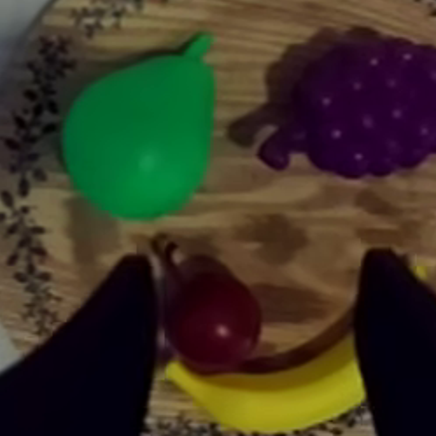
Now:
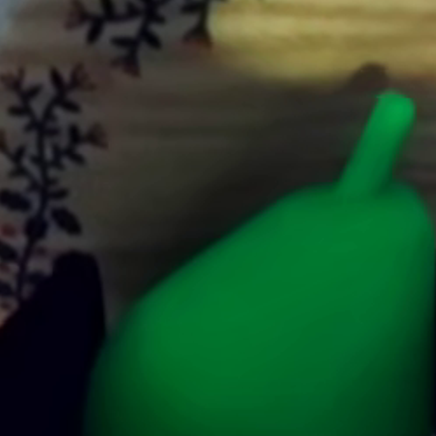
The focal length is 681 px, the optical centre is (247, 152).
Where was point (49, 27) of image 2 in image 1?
[62, 18]
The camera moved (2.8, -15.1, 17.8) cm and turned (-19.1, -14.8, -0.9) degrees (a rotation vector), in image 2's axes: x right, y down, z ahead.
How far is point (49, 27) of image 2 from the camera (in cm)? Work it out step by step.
Match in image 1: (62, 18)
Lens distortion: too large to triangulate
Depth ≈ 12.1 cm
